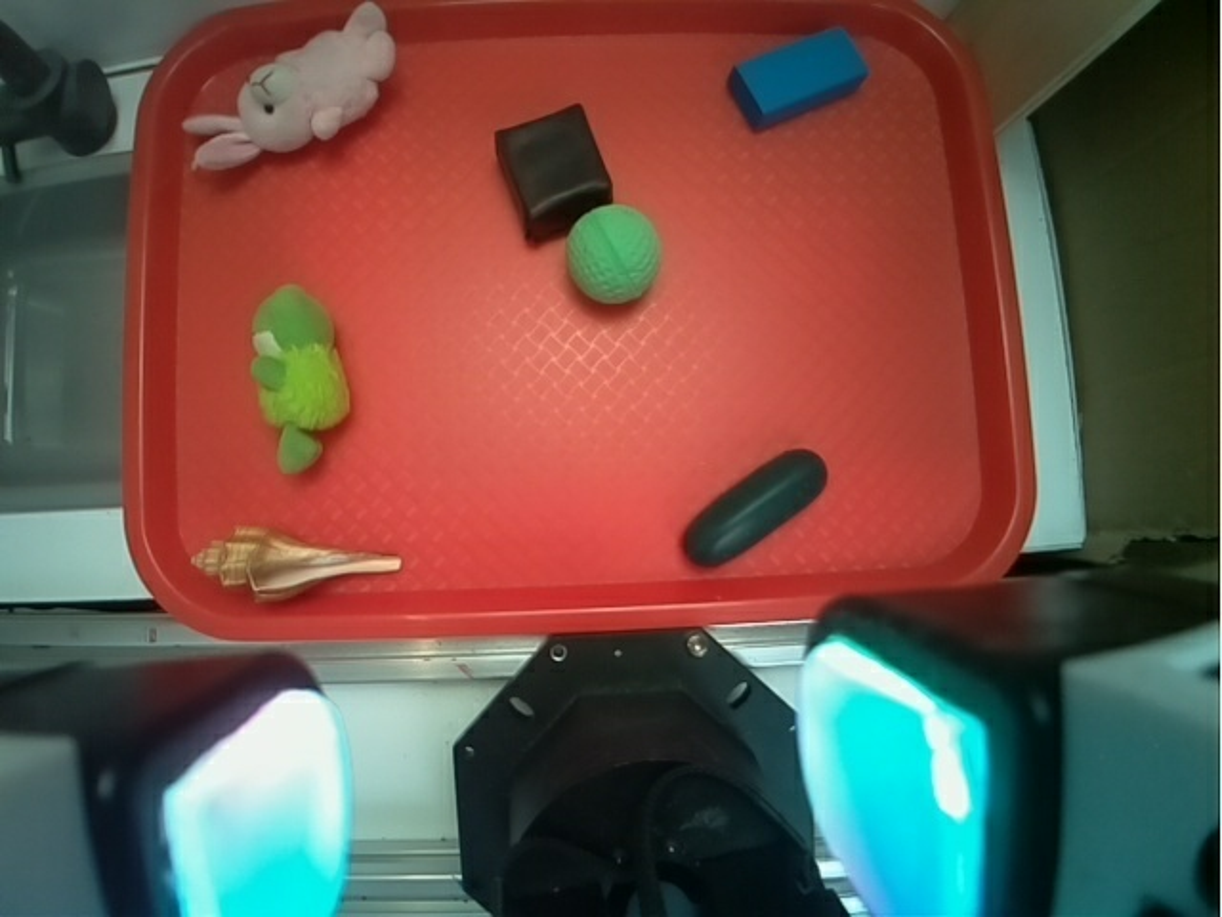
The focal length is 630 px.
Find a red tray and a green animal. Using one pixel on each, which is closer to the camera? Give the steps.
Red tray: at (531, 444), depth: about 29.1 cm
Green animal: at (298, 371), depth: about 25.5 cm
Compare the depths: 25.5 < 29.1
Closer to the camera: green animal
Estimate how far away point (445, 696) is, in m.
0.28
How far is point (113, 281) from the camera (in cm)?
29.1
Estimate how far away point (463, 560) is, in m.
0.29
